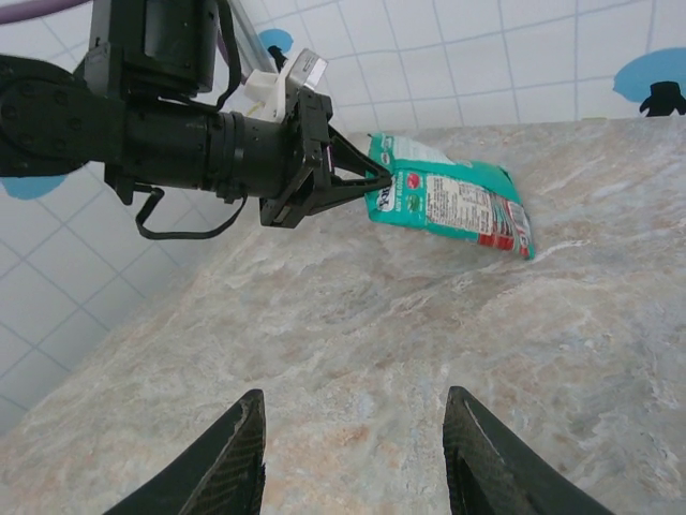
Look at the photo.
[INFO] the teal packet forward offset from fingertips along the gripper's pointing direction (cm): 27.7
[INFO] the teal packet L/R of the gripper: right
